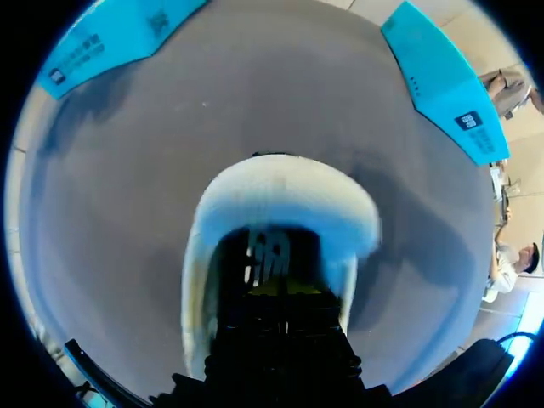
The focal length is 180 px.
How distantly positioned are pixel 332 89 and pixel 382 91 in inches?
3.71

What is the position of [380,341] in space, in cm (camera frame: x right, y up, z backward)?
(13.3, -18.2, -16.9)

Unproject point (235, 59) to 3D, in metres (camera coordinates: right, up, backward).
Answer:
(-0.056, 0.173, -0.146)

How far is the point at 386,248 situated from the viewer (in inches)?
6.76

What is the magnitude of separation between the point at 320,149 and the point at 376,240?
0.361 feet

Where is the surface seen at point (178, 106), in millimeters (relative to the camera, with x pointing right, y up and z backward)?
(-103, 101, -134)

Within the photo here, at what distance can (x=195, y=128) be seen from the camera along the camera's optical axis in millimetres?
137

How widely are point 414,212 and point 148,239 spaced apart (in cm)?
29.4

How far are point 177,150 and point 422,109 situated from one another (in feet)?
1.147

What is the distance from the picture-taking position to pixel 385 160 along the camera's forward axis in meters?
0.177

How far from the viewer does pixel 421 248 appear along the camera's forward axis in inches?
7.31

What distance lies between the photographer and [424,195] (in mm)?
191

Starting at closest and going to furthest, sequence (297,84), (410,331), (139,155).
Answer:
1. (139,155)
2. (297,84)
3. (410,331)

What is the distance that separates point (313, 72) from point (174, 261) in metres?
0.246

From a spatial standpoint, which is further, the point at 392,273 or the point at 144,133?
the point at 392,273

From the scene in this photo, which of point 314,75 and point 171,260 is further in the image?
point 314,75

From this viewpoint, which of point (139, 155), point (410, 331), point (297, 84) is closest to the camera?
point (139, 155)

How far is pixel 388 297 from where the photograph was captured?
0.171 metres

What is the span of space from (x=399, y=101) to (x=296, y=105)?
18.1cm

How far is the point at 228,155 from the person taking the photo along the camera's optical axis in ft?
0.469

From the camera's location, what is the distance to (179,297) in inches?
5.05

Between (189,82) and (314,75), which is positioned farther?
(314,75)

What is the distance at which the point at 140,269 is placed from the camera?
0.121 meters
